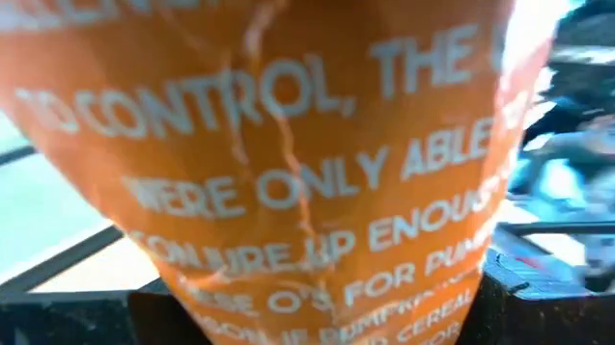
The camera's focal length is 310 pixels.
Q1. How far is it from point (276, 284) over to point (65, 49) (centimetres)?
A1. 4.9

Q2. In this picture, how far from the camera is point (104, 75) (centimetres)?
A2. 4.6

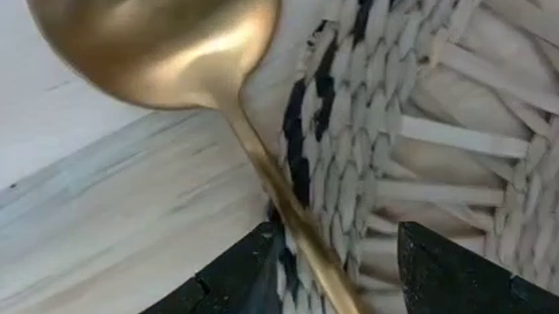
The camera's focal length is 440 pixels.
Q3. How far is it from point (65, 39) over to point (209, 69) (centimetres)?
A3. 3.3

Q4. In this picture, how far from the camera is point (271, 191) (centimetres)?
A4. 10.8

